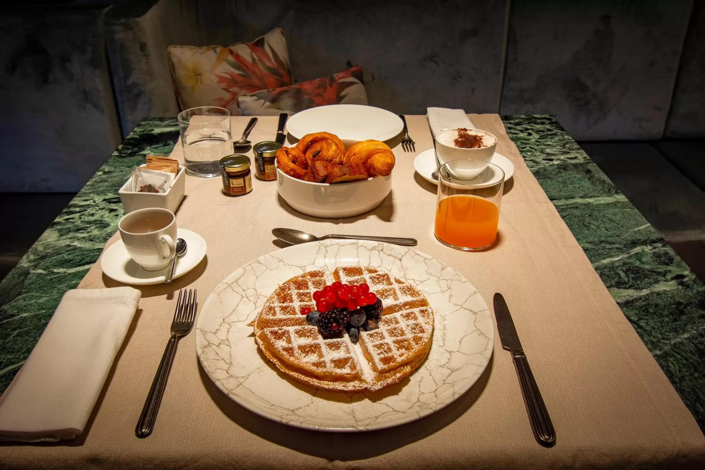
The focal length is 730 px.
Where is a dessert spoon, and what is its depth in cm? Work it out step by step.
Pixel: (308, 236)
Edges: (271, 233), (417, 242)
Span in the image = √((417 - 271)² + (242 - 233)²) = 146 px
Actual span ≈ 19.3 cm
Distance = focal length × actual span / span in the image = 730 × 19.3 / 146 = 96.5 cm
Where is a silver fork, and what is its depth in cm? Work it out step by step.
Pixel: (167, 359)
Edges: (140, 437), (194, 289)
Span in the image = √((194 - 140)² + (437 - 289)²) = 158 px
Actual span ≈ 16.2 cm
Distance = focal length × actual span / span in the image = 730 × 16.2 / 158 = 74.8 cm
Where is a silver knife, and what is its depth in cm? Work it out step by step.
Pixel: (524, 375)
Edges: (495, 294), (549, 446)
Span in the image = √((549 - 495)² + (446 - 294)²) = 161 px
Actual span ≈ 16.1 cm
Distance = focal length × actual span / span in the image = 730 × 16.1 / 161 = 73.0 cm
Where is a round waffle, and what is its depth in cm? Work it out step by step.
Pixel: (340, 354)
Edges: (254, 332), (432, 332)
Span in the image = 432 - 254 = 178 px
Actual span ≈ 18.4 cm
Distance = focal length × actual span / span in the image = 730 × 18.4 / 178 = 75.5 cm
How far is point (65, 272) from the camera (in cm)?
93.7
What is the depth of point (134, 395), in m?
0.727
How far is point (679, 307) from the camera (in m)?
0.856
